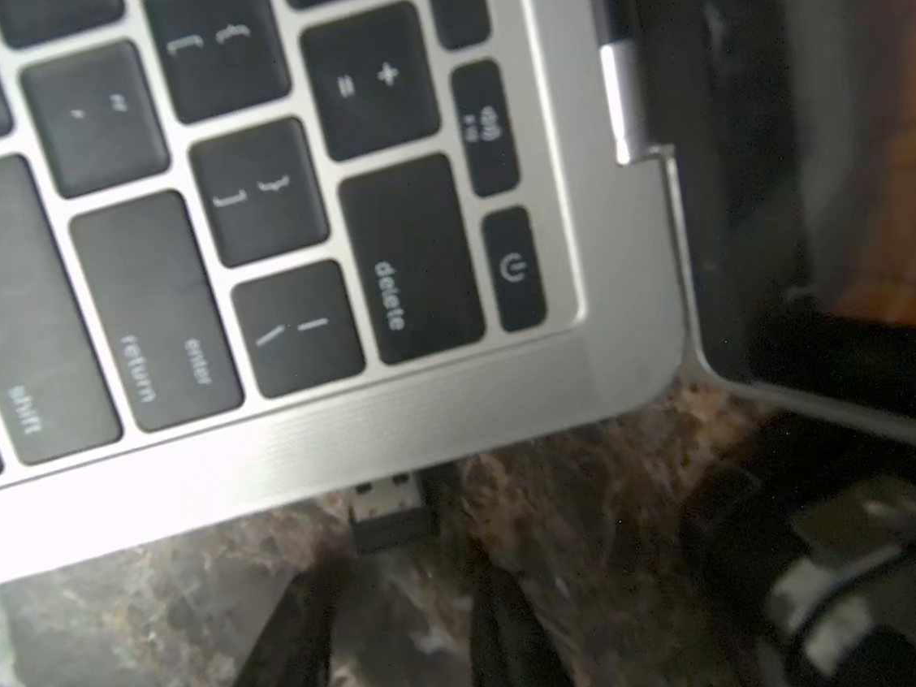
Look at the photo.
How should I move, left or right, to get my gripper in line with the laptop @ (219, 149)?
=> left
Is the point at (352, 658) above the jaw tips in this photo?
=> no
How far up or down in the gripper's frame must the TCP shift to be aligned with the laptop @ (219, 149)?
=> up by 6.9 cm
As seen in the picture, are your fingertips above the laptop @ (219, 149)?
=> no
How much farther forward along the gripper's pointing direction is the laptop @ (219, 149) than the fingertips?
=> ~1.3 cm
